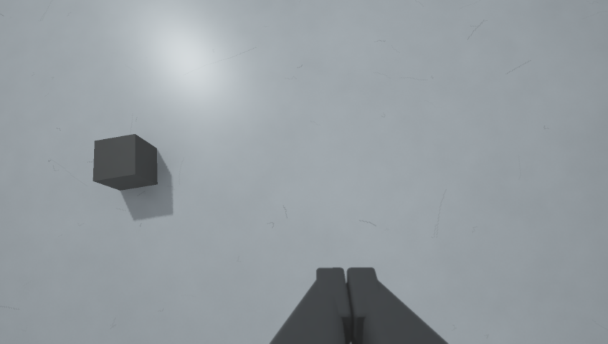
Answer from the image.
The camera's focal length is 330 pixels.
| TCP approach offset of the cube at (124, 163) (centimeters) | 10.4 |
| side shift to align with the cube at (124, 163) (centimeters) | 12.3 to the left |
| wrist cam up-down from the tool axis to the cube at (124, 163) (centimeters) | 0.5 up |
